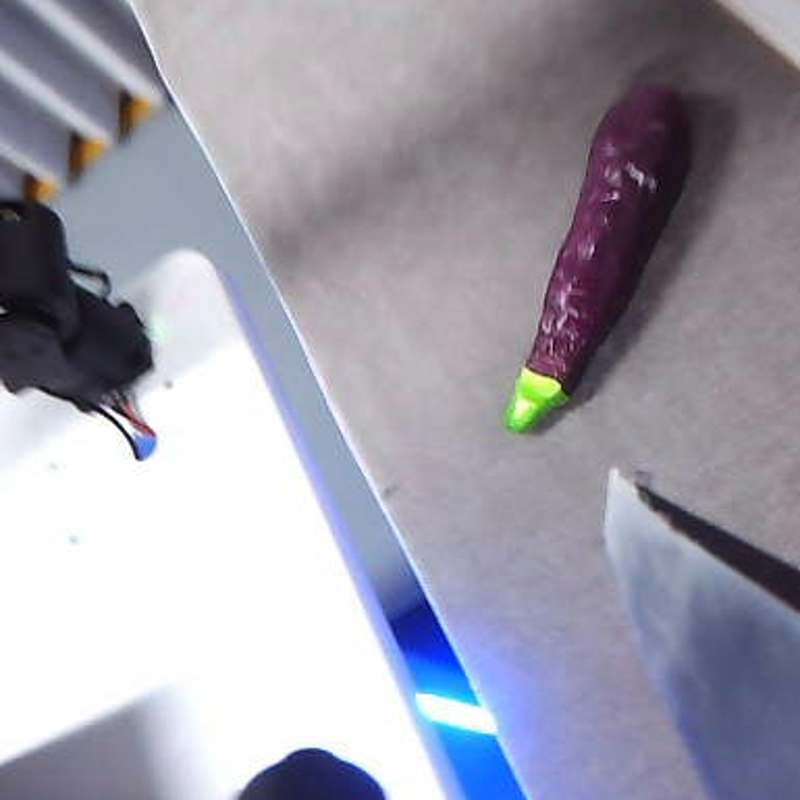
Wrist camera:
fingertip-to-eggplant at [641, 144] distance: 33 cm
